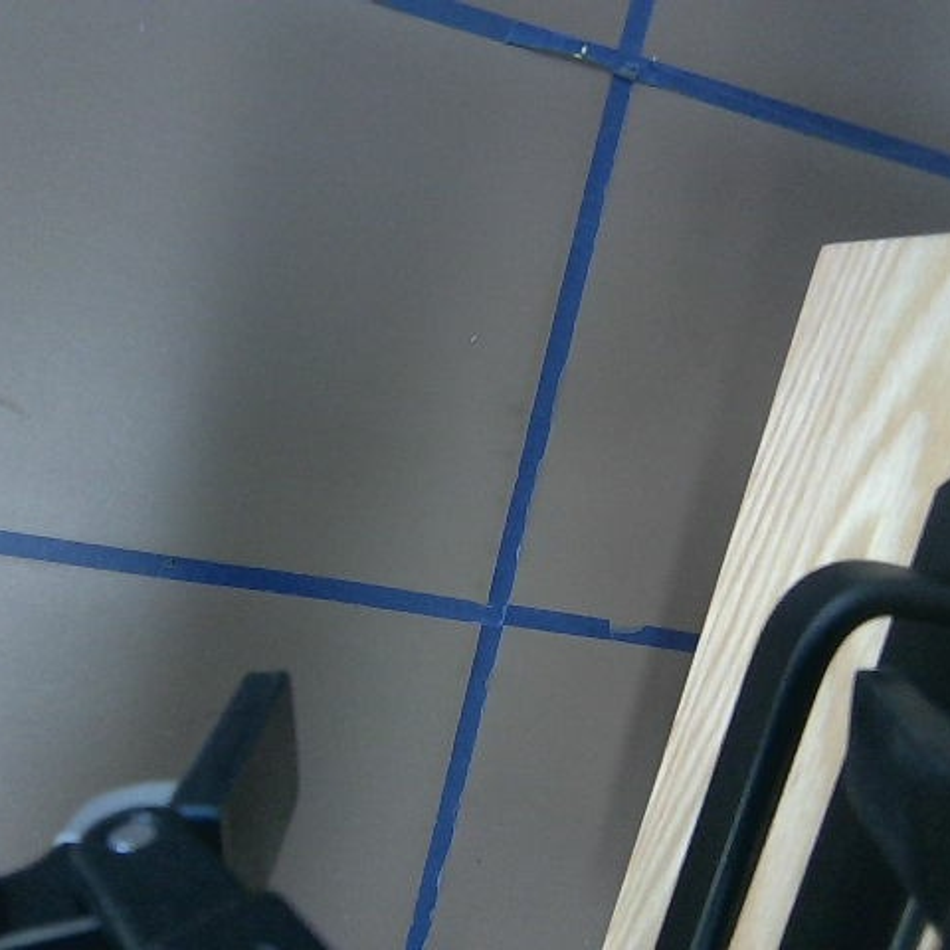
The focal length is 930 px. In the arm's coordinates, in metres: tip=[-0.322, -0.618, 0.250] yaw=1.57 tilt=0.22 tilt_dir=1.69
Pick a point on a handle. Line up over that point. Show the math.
Handle: at (806, 673)
Going straight down, the gripper lands at: (419, 467)
Offset right in the image ≈ 0.038 m
Offset up in the image ≈ 0.005 m (as if seen from straight overhead; perspective puts the point's pixel below the landing spot)
Image right, in the arm's axes = (cos(yaw), sin(yaw)) = (cos(1.57), sin(1.57)) = (0.001, 1.000)
Image up, in the arm's axes = (-sin(yaw), cos(yaw)) = (-1.000, 0.001)
Move = offset right × image right + offset up × image up = 0.038 × (0.001, 1.000) + 0.005 × (-1.000, 0.001) = (-0.005, 0.038) m
Target = tip + move = (-0.322, -0.618) + (-0.005, 0.038) = (-0.327, -0.580) m
Distance to move = √((-0.005)² + 0.038²) = 0.038 m
Already lined up (within 0.02 m)? 0.038 ≥ 0.02, so no
